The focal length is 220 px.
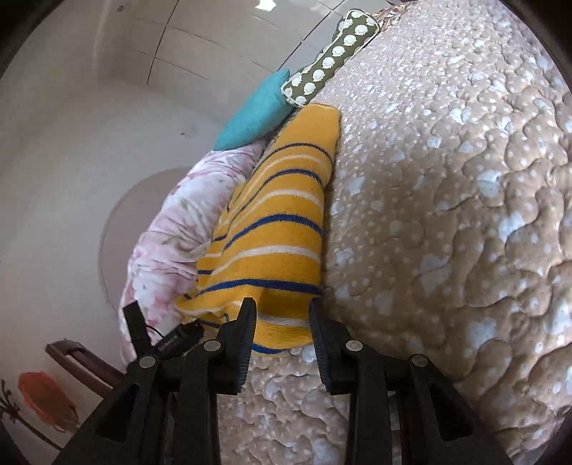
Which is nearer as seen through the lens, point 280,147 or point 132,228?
point 280,147

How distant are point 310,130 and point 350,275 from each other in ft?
0.535

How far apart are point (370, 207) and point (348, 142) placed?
109 mm

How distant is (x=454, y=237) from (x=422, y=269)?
0.020 m

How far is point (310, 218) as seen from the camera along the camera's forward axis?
0.146 m

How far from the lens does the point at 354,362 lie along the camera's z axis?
0.221 feet

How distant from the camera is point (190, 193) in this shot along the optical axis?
0.672 meters

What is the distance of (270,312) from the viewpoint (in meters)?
0.124

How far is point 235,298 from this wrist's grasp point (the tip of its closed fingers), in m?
0.040

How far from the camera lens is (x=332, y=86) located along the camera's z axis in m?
0.402

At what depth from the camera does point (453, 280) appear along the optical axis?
6.6 cm

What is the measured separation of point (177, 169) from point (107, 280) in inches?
42.70

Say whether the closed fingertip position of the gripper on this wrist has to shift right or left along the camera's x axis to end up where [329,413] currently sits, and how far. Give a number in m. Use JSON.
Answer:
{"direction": "right", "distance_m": 0.022}

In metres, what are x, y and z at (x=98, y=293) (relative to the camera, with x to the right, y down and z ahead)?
(-1.152, 0.297, 0.989)

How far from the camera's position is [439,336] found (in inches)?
2.41

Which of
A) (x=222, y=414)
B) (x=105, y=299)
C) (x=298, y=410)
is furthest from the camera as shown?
(x=105, y=299)

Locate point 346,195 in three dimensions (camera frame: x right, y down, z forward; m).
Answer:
(0.049, -0.039, 0.162)

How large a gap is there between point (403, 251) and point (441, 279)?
2.7cm

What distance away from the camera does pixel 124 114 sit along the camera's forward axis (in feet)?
4.686

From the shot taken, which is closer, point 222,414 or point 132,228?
point 222,414

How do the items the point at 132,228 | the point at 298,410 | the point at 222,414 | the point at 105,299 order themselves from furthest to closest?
the point at 132,228, the point at 105,299, the point at 222,414, the point at 298,410

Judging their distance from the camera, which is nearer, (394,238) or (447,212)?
(447,212)

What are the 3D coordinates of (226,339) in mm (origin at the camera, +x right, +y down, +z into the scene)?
(-24, 40, 85)

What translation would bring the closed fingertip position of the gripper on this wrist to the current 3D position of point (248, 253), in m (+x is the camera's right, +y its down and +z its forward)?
(-0.024, -0.032, 0.017)

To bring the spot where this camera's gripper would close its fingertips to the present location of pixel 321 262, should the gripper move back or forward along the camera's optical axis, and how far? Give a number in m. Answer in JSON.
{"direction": "forward", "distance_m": 0.021}

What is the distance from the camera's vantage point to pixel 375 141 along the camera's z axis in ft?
0.522

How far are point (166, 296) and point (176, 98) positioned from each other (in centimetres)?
237.1
